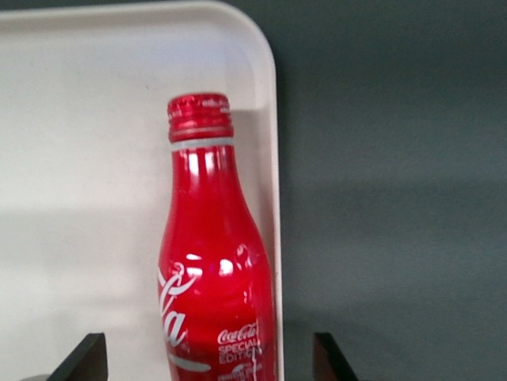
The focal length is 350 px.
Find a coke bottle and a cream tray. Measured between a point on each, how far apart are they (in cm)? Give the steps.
Coke bottle: at (215, 301), depth ≈ 14.0 cm
Cream tray: at (42, 182), depth ≈ 18.6 cm
Gap in the image plane ≈ 10.8 cm
Depth gap = 18.6 - 14.0 = 4.6 cm
Total distance = √(gap in the image plane² + depth gap²) = √(10.8² + 4.6²) = 11.7 cm
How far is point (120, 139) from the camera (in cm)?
18.3
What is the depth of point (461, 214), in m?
0.186
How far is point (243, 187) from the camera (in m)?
0.185
